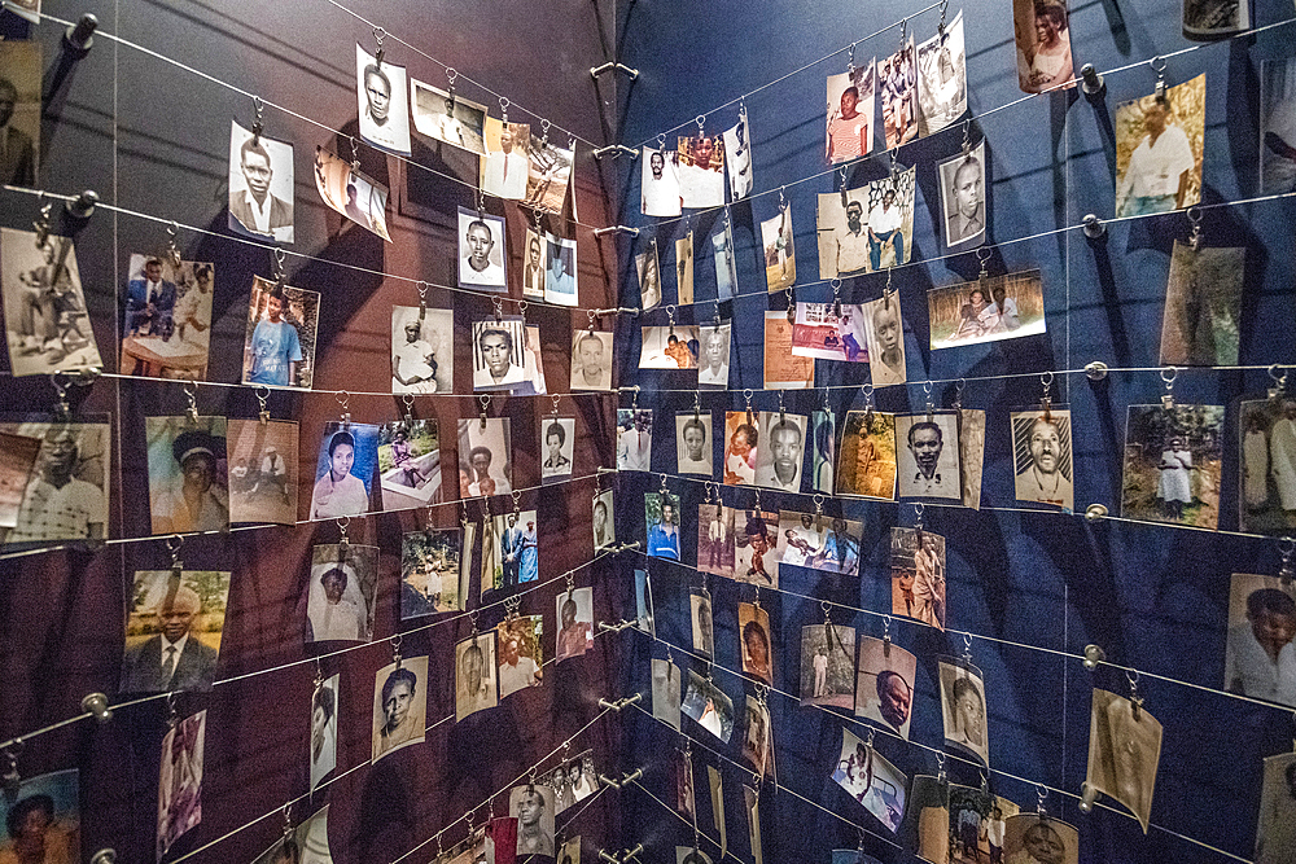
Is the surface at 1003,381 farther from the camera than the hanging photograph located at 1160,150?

yes

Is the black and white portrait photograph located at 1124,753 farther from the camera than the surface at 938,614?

no

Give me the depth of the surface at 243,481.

829 mm

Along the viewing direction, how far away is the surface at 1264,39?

717 mm

